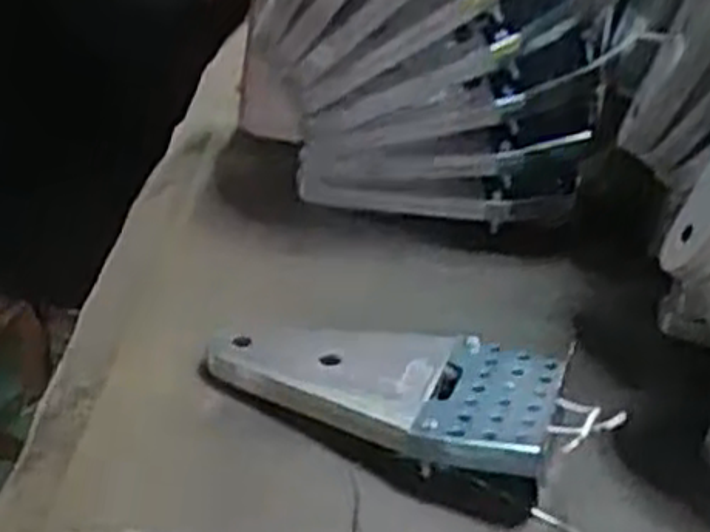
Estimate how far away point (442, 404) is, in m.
0.39
